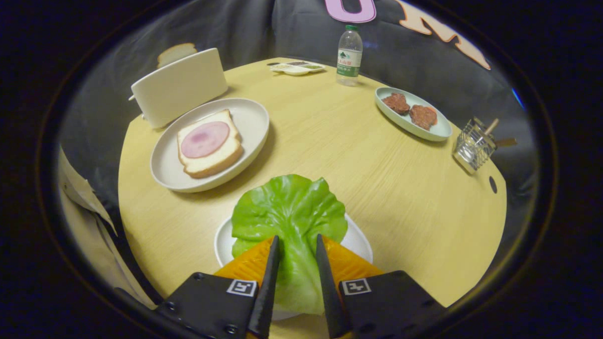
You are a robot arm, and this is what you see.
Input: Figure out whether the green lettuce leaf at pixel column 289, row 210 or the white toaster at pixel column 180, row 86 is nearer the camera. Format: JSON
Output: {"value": "green lettuce leaf"}
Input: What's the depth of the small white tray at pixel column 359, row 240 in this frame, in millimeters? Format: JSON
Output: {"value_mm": 145}
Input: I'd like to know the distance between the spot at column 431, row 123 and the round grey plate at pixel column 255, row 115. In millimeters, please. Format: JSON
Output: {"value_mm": 371}
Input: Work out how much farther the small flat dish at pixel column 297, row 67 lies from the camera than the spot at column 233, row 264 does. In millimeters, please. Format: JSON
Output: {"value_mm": 354}
